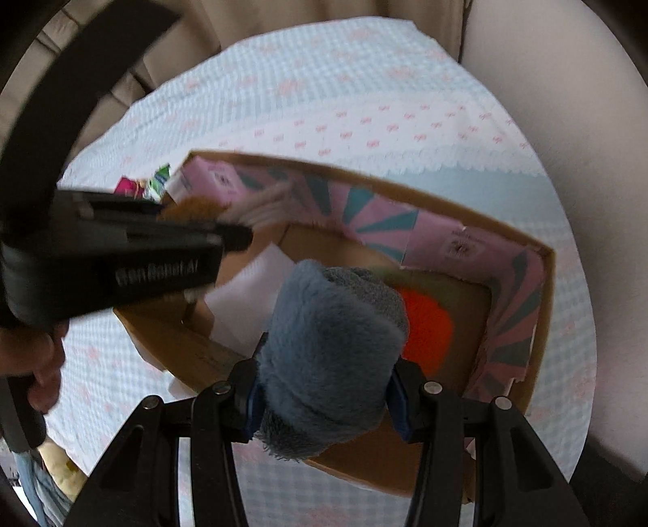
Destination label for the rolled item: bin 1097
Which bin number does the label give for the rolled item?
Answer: The label says the rolled item goes in bin 1097.
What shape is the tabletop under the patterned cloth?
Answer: Rounded
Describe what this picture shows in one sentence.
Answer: A black gripper holds a rolled, fluffy blue-grey item over an open cardboard box on a cloth-covered table.
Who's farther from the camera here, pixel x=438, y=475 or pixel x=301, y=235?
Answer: pixel x=301, y=235
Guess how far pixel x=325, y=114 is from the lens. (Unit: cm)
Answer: 28.4
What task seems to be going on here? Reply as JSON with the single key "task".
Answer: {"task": "moving a rolled fluffy item into or out of an open cardboard box"}
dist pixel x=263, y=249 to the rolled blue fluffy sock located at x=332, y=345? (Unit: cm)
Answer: 17.6
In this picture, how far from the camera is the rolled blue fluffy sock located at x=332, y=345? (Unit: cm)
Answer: 8.4
